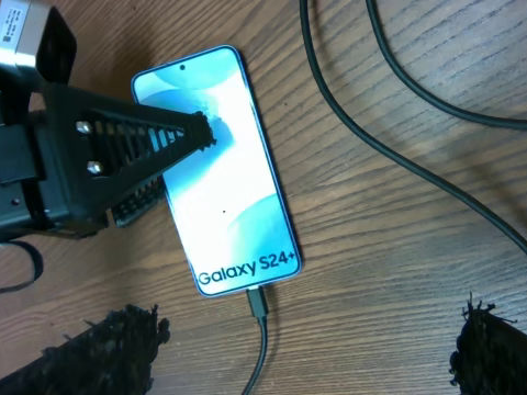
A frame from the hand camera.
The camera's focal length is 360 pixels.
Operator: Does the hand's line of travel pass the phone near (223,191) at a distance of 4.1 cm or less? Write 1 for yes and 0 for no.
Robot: 0
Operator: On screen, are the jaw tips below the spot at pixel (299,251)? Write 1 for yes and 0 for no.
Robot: 1.
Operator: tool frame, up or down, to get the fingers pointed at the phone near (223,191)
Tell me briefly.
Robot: Go down.
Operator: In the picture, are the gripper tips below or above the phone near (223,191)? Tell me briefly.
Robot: In the picture, the gripper tips are below the phone near (223,191).
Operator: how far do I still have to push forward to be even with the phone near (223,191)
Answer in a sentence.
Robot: For the fingertips to be even with the phone near (223,191), the arm must advance 15.4 cm.
